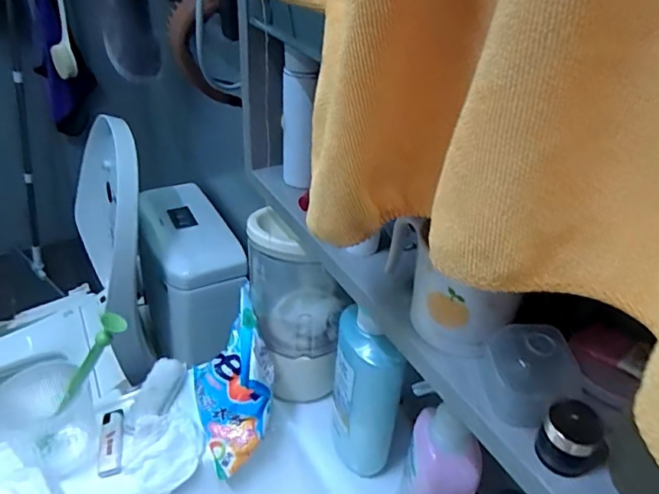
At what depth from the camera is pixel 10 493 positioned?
0.54 metres

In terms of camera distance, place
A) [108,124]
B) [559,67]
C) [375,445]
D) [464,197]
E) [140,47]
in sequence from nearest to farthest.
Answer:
[559,67], [464,197], [375,445], [108,124], [140,47]

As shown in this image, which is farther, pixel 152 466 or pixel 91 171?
pixel 91 171

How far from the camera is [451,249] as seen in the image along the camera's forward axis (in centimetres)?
19.7

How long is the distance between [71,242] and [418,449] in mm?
1917

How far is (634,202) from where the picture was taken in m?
0.17

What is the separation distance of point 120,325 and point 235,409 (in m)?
0.16

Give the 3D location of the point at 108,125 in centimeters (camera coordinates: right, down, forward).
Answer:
(-42.4, -23.8, 101.1)

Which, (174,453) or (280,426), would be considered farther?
(280,426)

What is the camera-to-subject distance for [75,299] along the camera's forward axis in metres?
1.30

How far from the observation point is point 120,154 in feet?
3.49

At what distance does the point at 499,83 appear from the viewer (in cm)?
15.8

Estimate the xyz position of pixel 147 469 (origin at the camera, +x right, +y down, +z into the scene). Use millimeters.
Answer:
(-193, 237, 579)

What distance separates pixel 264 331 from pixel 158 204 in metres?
0.64

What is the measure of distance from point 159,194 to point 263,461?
72.0cm

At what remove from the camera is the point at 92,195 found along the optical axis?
1115 mm

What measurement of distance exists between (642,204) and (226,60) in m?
0.59

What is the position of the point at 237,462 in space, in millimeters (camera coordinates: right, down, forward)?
(-100, 240, 596)

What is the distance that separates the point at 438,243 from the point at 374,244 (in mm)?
210

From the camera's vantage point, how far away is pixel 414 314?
1.152ft

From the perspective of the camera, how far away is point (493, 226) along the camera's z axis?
181 millimetres

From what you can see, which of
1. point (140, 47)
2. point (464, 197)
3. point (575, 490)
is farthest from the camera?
point (140, 47)

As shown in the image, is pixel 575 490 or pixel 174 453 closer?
pixel 575 490
